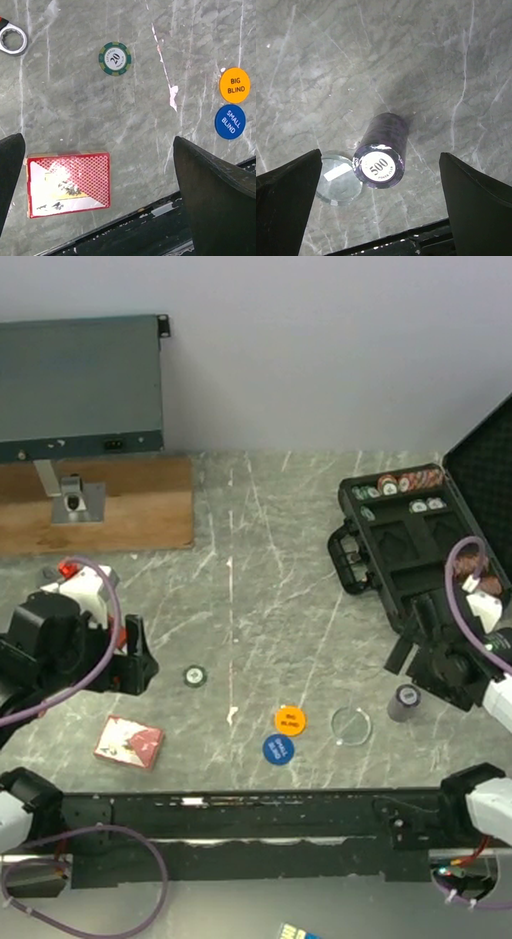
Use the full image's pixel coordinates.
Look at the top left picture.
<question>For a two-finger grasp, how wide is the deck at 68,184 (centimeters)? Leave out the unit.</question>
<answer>9.1</answer>
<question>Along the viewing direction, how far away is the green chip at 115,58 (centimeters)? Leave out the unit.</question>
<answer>31.6</answer>
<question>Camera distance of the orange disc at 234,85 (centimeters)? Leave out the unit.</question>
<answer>36.2</answer>
